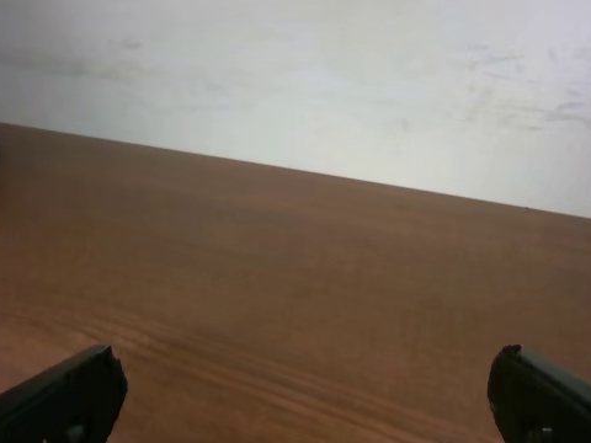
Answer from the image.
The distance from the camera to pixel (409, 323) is 0.352 meters.
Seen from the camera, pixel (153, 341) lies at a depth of 0.326 meters.
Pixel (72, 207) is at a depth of 0.522 meters.
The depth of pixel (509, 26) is 0.483 meters.
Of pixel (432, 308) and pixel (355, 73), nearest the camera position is pixel (432, 308).
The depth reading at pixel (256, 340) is 0.330 meters.
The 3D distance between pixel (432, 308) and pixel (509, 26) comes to 0.367 meters.
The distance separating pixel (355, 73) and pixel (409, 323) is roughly 0.371 meters.
